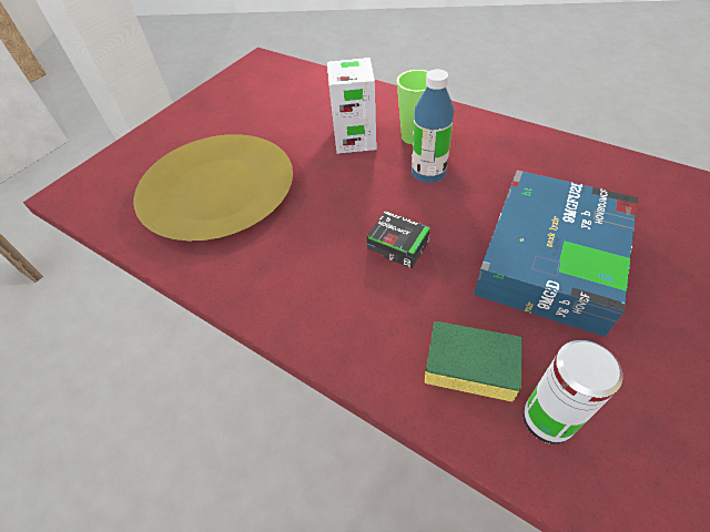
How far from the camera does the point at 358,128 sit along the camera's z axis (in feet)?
2.48

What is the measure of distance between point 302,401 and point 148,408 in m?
0.48

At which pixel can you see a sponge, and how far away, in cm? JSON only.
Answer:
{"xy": [475, 360], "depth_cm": 49.2}

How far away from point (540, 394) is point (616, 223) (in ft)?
0.93

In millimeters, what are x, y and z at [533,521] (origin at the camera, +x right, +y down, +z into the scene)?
(175, 252, 437)

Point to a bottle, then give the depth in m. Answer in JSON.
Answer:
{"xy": [433, 129], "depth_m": 0.652}

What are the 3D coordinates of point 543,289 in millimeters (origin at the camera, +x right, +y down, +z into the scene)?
(222, 28, 525)

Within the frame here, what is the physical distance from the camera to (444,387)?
511 mm

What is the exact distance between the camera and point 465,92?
2.38 metres

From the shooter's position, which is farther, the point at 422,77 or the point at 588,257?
the point at 422,77

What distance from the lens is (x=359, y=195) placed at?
0.72 metres

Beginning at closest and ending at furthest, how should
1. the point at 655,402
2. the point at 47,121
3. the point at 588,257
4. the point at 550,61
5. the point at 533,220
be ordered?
1. the point at 655,402
2. the point at 588,257
3. the point at 533,220
4. the point at 47,121
5. the point at 550,61

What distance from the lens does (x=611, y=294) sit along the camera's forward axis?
20.06 inches

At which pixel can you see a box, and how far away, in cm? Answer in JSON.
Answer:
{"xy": [561, 253], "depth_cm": 55.1}

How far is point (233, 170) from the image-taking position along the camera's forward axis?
0.78 meters

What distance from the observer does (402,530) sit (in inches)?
44.83

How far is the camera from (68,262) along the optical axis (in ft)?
5.88

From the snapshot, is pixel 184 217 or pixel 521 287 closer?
pixel 521 287

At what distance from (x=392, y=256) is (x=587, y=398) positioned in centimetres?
31.8

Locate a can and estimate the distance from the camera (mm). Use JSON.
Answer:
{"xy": [571, 391], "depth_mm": 375}

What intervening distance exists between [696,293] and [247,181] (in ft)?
2.21
